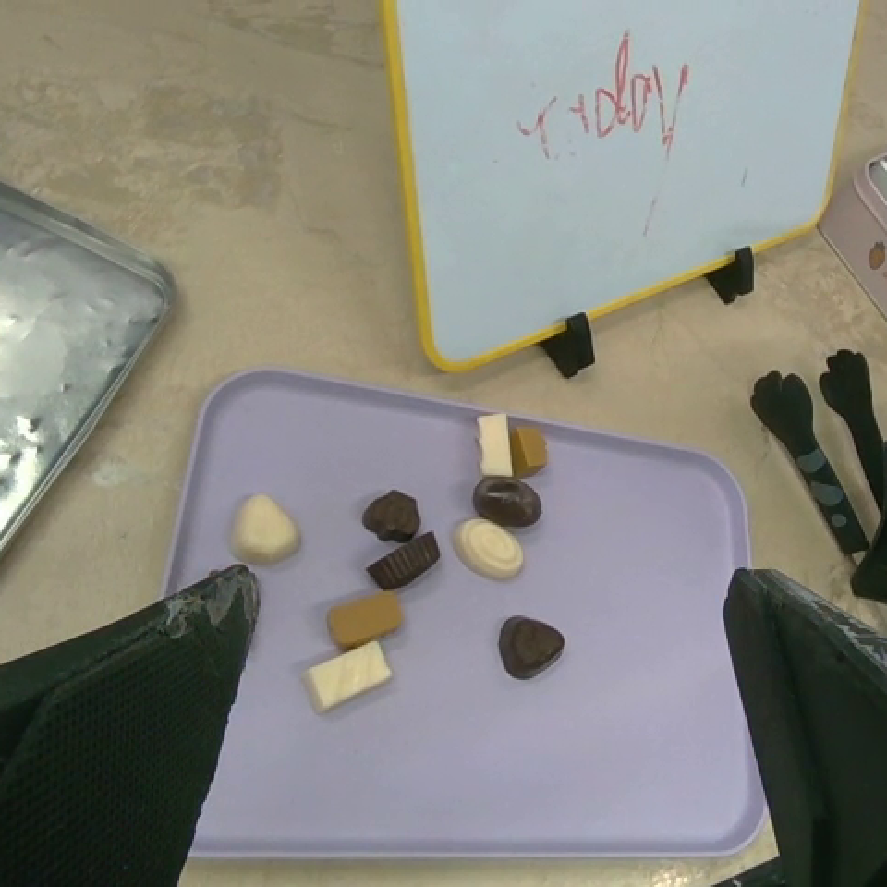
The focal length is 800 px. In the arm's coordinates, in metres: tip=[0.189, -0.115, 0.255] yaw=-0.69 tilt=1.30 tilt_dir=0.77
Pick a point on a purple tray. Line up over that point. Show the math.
Purple tray: pixel (584, 762)
Where the gripper would land: (335, 726)
Error right in the image ~ 0.122 m
Error up in the image ~ -0.011 m
Image right, in the arm's axes = (cos(yaw), sin(yaw)) = (cos(-0.69), sin(-0.69)) = (0.771, -0.637)
Image up, in the arm's axes = (-sin(yaw), cos(yaw)) = (0.637, 0.771)
Move = error right * image right + error up * image up = 0.122 * (0.771, -0.637) + (-0.011) * (0.637, 0.771) = (0.087, -0.086) m
Target = tip + move = (0.189, -0.115) + (0.087, -0.086) = (0.276, -0.201) m
Distance to move = sqrt(0.087**2 + (-0.086)**2) = 0.122 m
Lined up to begin with (within 0.02 m)? 0.122 >= 0.02, so no
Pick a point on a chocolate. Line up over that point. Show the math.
Chocolate: pixel (507, 503)
Where the gripper would land: (335, 726)
Error right in the image ~ 0.070 m
Error up in the image ~ 0.110 m
Image right, in the arm's axes = (cos(yaw), sin(yaw)) = (cos(-0.69), sin(-0.69)) = (0.771, -0.637)
Image up, in the arm's axes = (-sin(yaw), cos(yaw)) = (0.637, 0.771)
Move = error right * image right + error up * image up = 0.070 * (0.771, -0.637) + 0.110 * (0.637, 0.771) = (0.124, 0.040) m
Target = tip + move = (0.189, -0.115) + (0.124, 0.040) = (0.313, -0.075) m
Distance to move = sqrt(0.124**2 + 0.040**2) = 0.130 m
Lined up to begin with (within 0.02 m)? 0.130 >= 0.02, so no
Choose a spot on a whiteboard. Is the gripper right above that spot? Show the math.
Whiteboard: pixel (616, 124)
Where the gripper would land: (335, 726)
Error right in the image ~ 0.096 m
Error up in the image ~ 0.293 m
Image right, in the arm's axes = (cos(yaw), sin(yaw)) = (cos(-0.69), sin(-0.69)) = (0.771, -0.637)
Image up, in the arm's axes = (-sin(yaw), cos(yaw)) = (0.637, 0.771)
Move = error right * image right + error up * image up = 0.096 * (0.771, -0.637) + 0.293 * (0.637, 0.771) = (0.261, 0.165) m
Target = tip + move = (0.189, -0.115) + (0.261, 0.165) = (0.450, 0.050) m
Distance to move = sqrt(0.261**2 + 0.165**2) = 0.309 m
Lined up (within 0.02 m)? 0.309 >= 0.02, so no
